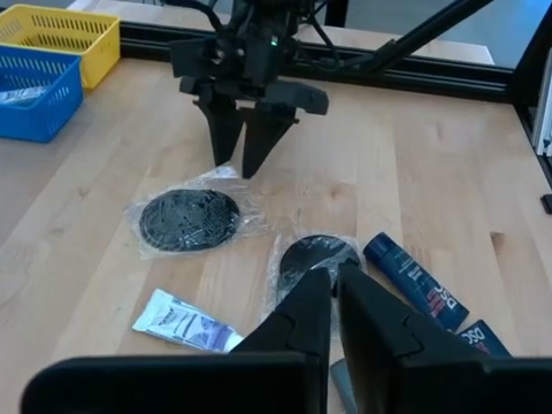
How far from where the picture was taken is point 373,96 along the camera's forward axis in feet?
1.777

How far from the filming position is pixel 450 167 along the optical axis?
0.446 m

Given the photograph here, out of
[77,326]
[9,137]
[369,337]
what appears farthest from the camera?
[9,137]

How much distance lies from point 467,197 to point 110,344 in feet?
1.275

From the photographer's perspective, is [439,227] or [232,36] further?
[439,227]

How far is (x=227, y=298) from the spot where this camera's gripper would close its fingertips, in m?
0.235

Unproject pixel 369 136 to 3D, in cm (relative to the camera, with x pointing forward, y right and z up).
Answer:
(48.0, 12.3, 9.2)

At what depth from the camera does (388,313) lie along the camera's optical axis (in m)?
0.073

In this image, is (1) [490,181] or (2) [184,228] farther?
(1) [490,181]

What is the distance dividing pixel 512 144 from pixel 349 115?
0.222 meters

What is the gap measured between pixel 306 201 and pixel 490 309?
8.07 inches

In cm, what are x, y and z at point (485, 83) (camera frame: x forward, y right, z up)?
(54.9, 32.0, 18.9)

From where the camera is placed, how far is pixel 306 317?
71mm

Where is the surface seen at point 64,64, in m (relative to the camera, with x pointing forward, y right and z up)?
(0.478, -0.263, 0.177)

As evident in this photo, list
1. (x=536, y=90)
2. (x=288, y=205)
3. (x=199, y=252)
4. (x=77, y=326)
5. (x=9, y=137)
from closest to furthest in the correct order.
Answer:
(x=77, y=326)
(x=199, y=252)
(x=288, y=205)
(x=9, y=137)
(x=536, y=90)

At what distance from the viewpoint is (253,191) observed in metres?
0.412

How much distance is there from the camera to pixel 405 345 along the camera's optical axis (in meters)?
0.060

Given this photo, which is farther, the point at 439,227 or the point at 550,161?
the point at 550,161

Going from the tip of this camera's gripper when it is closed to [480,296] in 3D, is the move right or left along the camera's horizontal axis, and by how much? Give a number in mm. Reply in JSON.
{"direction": "right", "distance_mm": 174}

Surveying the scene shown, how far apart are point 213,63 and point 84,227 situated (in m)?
0.202

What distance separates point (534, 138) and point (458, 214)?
0.197 m

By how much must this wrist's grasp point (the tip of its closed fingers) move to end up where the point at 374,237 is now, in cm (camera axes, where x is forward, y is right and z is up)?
(23.3, 7.6, -0.8)

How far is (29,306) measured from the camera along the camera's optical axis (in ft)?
1.052

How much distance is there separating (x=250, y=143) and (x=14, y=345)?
0.848 ft

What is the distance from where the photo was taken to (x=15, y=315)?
31.5cm

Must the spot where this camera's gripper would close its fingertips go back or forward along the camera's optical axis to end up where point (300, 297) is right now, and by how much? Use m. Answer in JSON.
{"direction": "back", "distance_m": 0.027}

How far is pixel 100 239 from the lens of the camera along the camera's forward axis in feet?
1.201
